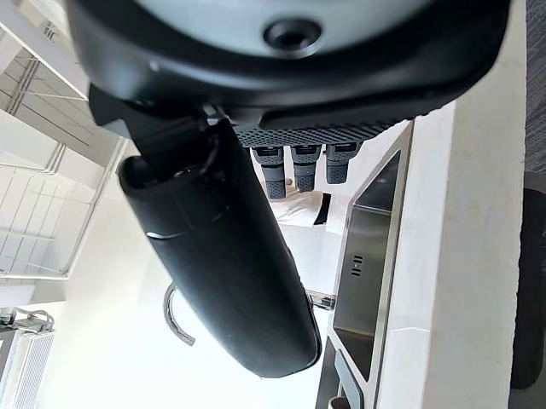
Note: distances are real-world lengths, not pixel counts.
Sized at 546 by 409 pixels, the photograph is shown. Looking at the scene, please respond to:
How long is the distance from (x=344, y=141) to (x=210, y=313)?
7.3 centimetres

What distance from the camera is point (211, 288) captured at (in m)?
0.062

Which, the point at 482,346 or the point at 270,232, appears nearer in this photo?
the point at 270,232

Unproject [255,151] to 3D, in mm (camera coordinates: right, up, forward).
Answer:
(-9, 32, 132)

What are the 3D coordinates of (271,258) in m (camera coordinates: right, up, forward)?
(0.000, -0.012, 0.066)

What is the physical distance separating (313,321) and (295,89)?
2.70 inches

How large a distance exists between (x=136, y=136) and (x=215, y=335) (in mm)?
53

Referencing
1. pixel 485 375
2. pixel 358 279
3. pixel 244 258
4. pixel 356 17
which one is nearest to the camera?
pixel 356 17

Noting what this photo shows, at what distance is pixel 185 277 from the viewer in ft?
0.197

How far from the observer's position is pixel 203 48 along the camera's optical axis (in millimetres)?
42

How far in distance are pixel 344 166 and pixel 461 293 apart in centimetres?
10.9

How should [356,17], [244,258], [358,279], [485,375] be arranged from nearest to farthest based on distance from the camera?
[356,17], [244,258], [485,375], [358,279]

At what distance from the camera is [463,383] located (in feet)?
0.482

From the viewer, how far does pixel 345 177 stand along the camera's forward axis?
0.606ft

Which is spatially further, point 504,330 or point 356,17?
point 504,330

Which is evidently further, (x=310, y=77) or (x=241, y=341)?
(x=241, y=341)

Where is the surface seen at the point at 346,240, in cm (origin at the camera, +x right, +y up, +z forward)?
(18.9, -7.0, 65.2)

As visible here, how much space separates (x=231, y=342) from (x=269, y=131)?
0.195 ft

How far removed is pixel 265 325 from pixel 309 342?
1.8cm

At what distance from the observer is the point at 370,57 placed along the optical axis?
4.4cm

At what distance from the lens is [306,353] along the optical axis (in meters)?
0.079

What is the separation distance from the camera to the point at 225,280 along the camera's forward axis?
0.062m

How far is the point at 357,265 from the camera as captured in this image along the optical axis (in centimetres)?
63.9
